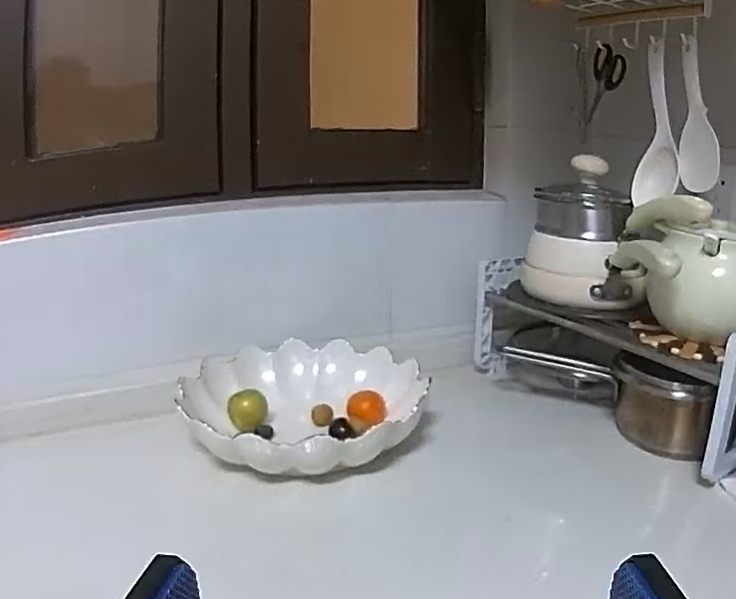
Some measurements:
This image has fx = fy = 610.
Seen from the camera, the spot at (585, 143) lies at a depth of 80.5 cm.
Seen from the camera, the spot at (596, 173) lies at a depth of 73.6 cm.
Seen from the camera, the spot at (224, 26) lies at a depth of 75.6 cm.
